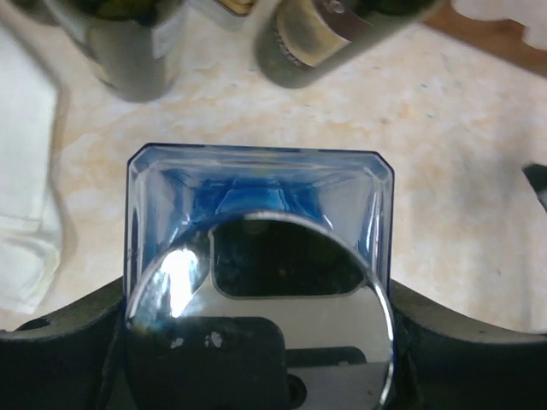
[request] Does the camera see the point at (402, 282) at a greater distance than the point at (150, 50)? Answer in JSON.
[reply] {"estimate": true}
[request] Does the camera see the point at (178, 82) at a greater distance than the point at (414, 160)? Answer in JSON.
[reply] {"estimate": false}
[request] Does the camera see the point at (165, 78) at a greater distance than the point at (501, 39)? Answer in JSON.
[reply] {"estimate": false}
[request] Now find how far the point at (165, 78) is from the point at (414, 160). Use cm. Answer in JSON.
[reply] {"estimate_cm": 28.4}
